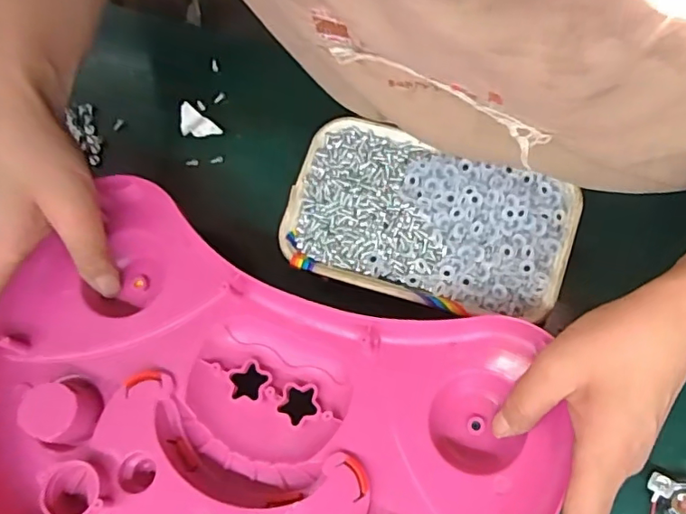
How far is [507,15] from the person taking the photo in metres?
0.17

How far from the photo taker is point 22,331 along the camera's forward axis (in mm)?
347

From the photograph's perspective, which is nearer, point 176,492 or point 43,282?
point 176,492

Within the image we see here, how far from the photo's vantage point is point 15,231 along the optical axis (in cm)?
32.8

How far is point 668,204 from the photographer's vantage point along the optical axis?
337 mm

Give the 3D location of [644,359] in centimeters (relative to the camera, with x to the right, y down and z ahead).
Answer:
(14.1, 4.7, 22.4)

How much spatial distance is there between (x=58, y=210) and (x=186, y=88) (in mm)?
141

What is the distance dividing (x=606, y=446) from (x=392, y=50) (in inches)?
7.70

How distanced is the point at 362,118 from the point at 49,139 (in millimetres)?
180

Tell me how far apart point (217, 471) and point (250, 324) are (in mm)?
88

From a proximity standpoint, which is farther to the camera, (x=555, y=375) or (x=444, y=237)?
(x=444, y=237)

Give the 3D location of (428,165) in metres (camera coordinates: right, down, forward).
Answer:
(0.056, -0.056, 0.337)

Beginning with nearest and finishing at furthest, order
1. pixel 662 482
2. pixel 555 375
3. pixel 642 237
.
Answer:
pixel 555 375 → pixel 662 482 → pixel 642 237

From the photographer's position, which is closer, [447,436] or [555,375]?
[555,375]

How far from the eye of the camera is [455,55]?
0.638ft

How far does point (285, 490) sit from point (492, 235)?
19.5 centimetres

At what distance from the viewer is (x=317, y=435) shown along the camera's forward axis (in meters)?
0.29

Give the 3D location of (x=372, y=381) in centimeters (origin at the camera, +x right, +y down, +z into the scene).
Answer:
(1.8, 7.2, 29.5)

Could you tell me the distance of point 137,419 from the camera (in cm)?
30.9

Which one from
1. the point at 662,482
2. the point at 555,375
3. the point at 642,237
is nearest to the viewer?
the point at 555,375

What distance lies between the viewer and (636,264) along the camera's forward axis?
0.34 m

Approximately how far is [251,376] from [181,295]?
0.213 feet

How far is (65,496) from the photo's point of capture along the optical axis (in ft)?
1.00
